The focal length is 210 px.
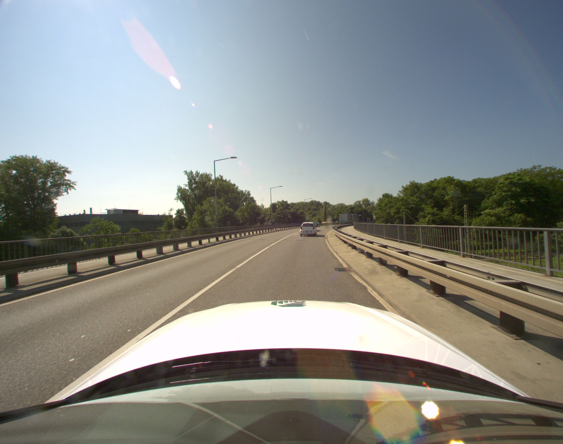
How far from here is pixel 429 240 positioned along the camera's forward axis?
8.69m

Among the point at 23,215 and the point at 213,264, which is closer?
the point at 213,264

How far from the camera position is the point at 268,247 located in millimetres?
12715

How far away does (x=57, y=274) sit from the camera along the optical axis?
598 cm

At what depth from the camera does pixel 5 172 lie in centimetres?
6829

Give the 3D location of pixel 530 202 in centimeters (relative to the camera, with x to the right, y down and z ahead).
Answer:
(7166, -530, 6147)

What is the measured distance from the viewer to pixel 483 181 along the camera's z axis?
73766 millimetres

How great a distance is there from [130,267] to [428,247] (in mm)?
11628

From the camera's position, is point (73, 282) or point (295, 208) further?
point (295, 208)

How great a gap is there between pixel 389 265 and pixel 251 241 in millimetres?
11964

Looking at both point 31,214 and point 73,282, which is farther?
point 31,214

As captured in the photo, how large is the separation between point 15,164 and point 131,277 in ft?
341

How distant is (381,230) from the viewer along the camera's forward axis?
1474 centimetres

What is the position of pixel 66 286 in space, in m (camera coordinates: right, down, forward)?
(-5.35, 1.58, 5.15)

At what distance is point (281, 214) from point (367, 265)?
5822cm

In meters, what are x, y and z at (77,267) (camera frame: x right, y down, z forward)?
(-6.45, 1.44, 6.55)

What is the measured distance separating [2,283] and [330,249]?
1113cm

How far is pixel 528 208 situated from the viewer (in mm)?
65181

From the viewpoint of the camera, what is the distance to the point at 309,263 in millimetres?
7480

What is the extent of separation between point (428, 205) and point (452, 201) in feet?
26.9

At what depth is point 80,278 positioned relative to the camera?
19.0 feet

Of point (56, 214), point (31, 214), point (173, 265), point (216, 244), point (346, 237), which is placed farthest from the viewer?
point (56, 214)

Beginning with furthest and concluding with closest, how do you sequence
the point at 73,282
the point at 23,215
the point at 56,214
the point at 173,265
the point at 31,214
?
the point at 56,214, the point at 31,214, the point at 23,215, the point at 173,265, the point at 73,282
